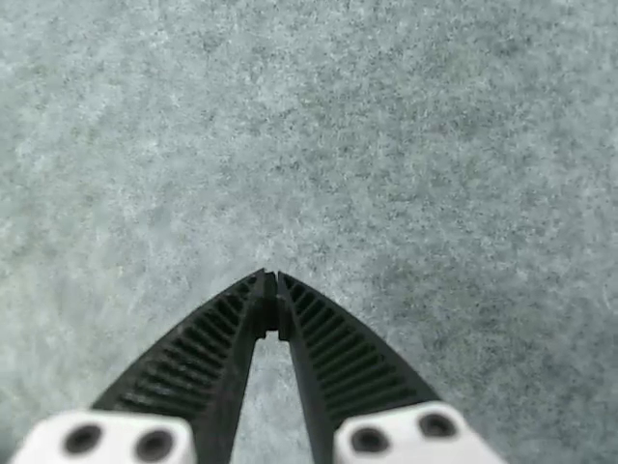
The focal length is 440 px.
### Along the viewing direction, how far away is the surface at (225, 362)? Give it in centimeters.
9.4 centimeters.

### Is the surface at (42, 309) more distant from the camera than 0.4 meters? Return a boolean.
False

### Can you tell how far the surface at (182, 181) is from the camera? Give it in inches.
6.5 inches.

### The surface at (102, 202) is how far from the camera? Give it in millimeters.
167 millimeters.

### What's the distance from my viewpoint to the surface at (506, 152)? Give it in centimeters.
15.7 centimeters.

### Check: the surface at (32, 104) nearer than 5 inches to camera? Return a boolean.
False

